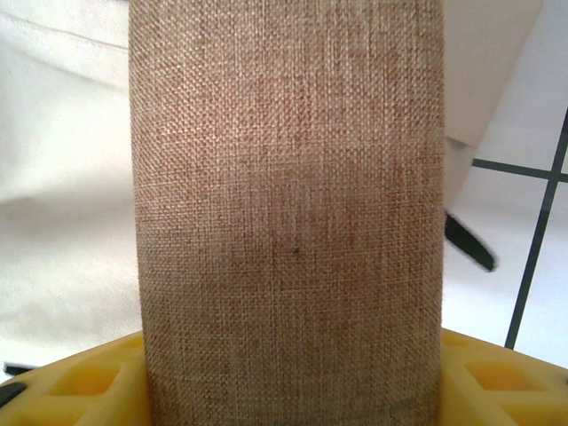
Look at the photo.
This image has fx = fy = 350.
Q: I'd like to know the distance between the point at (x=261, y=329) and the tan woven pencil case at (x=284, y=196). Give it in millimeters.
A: 24 millimeters.
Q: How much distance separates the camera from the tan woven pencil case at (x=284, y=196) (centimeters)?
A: 6.1 centimeters.
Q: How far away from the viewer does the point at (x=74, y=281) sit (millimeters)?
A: 210 millimeters.
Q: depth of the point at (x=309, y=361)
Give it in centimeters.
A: 6.3 centimeters.
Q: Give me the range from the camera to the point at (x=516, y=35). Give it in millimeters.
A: 162 millimeters.
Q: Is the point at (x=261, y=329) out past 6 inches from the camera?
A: Nope.
